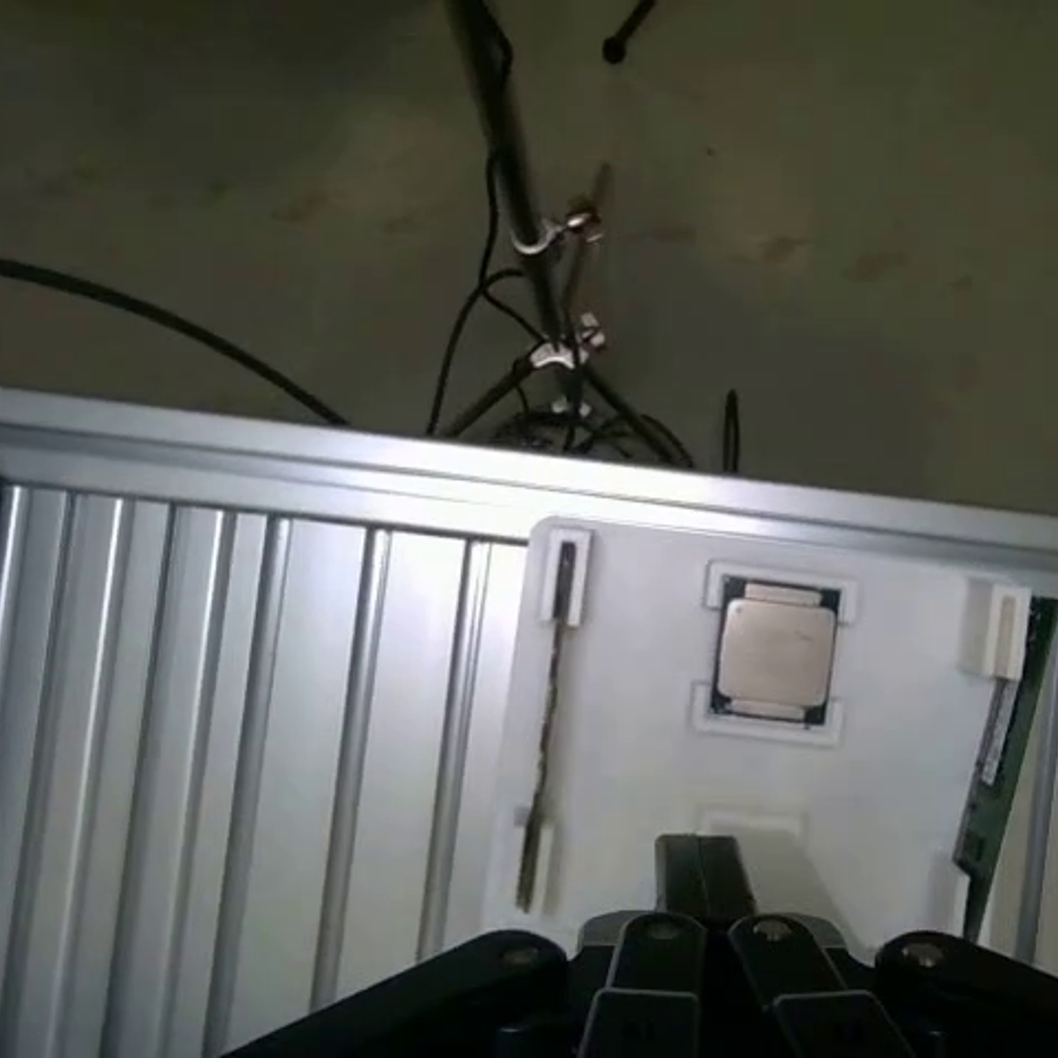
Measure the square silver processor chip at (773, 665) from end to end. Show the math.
Real size ≈ 5.0 cm
Edges: (767, 716), (784, 585)
Size in pixels = sqrt((784 - 767)^2 + (716 - 585)^2) = 132 px
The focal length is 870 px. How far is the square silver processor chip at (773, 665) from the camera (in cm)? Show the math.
Depth = focal length * real size / size in pixels = 870 * 5.0 / 132 = 33.0 cm
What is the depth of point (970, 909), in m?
0.319
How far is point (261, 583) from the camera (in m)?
0.343
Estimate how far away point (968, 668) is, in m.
0.333
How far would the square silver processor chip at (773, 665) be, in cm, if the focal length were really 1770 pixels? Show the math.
Depth = focal length * real size / size in pixels = 1770 * 5.0 / 132 = 67.0 cm
